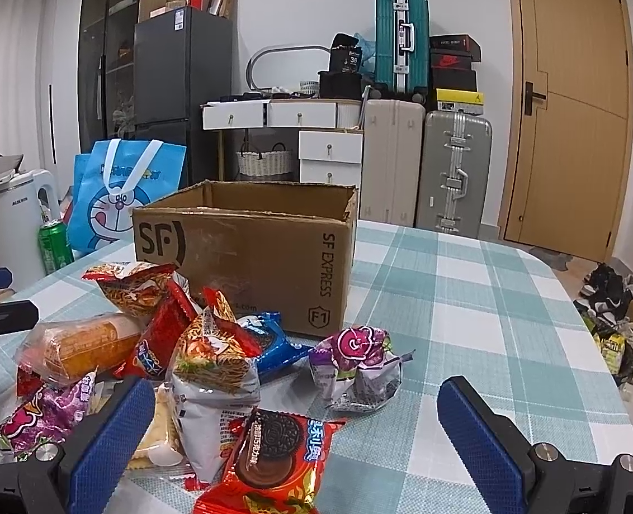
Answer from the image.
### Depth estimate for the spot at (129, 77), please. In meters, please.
roughly 2.44 metres

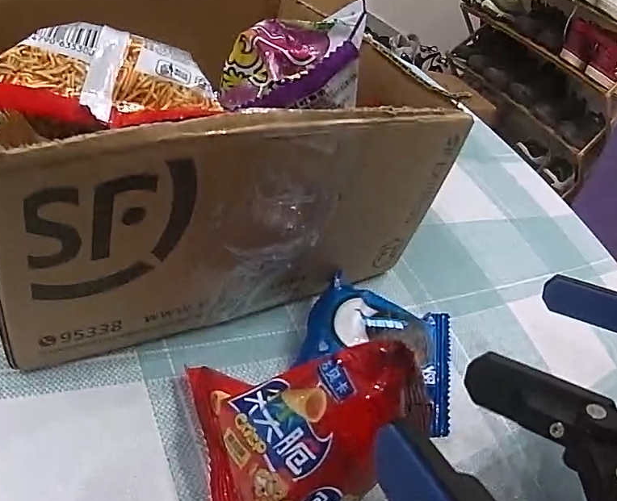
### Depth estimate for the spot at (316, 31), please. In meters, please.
roughly 0.26 metres

